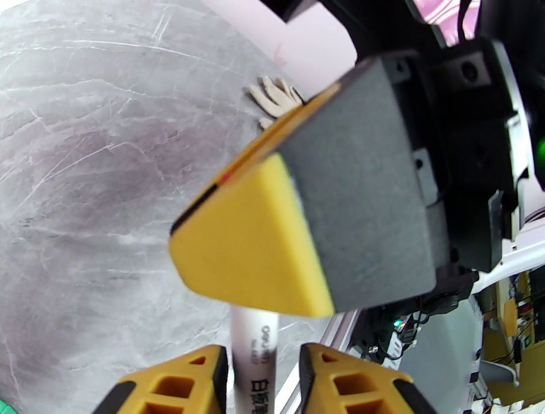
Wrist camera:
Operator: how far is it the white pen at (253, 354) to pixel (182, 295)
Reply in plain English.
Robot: They're about 6.8 inches apart.
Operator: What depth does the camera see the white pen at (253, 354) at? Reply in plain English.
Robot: I'd estimate 3.1 inches.
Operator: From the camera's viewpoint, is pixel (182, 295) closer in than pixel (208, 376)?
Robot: no
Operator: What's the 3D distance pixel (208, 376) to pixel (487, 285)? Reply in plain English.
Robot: 13.0 inches or so.
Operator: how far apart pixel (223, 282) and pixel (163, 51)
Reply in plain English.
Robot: It comes to 16.0 inches.
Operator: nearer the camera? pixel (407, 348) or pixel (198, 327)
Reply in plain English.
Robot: Pixel (198, 327) is closer to the camera.
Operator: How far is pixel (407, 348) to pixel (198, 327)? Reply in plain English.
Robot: About 13.1 inches.
